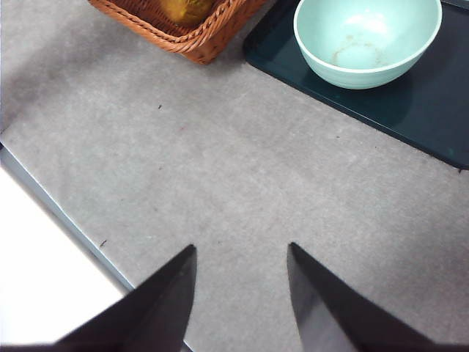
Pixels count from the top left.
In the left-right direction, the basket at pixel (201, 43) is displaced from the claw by 3.9 centimetres to the left.
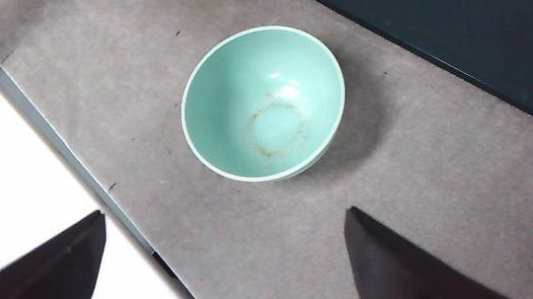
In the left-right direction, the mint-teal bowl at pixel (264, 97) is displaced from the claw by 3.2 centimetres to the right.
